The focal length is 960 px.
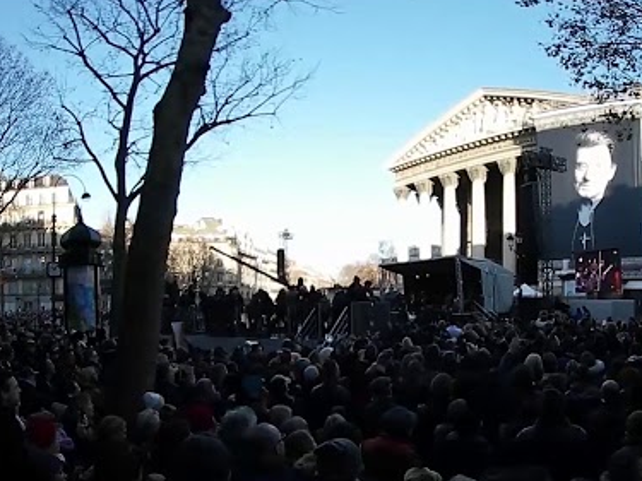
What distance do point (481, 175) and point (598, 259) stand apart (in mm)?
32932

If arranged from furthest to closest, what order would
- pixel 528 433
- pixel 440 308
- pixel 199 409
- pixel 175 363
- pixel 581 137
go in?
1. pixel 581 137
2. pixel 440 308
3. pixel 175 363
4. pixel 199 409
5. pixel 528 433

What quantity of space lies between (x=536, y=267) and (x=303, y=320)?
3776 centimetres

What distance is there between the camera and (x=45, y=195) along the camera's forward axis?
7992 cm

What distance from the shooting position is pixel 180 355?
16138 mm

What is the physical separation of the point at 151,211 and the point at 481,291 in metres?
29.3

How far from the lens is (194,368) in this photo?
42.7 ft

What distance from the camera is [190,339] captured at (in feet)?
81.5

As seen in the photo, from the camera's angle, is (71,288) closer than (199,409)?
No

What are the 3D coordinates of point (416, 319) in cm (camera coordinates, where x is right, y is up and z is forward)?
(289, -237, 2876)

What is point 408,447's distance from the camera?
613 centimetres

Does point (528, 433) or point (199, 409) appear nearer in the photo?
point (528, 433)

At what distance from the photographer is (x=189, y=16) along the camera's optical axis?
10.7 metres

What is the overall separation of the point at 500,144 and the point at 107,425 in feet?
238

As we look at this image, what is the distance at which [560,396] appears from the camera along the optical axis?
21.7 feet

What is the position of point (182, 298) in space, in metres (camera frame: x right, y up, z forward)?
(-3.91, -1.66, 27.53)

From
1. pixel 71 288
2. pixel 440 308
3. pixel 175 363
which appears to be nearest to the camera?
pixel 175 363

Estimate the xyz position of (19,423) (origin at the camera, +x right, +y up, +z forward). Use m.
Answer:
(-2.11, -1.29, 6.88)

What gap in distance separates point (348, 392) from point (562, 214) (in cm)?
5822

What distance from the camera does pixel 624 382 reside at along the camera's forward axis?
8.94 metres

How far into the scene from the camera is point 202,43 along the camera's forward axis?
10.6 m

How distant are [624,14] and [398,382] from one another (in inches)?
463
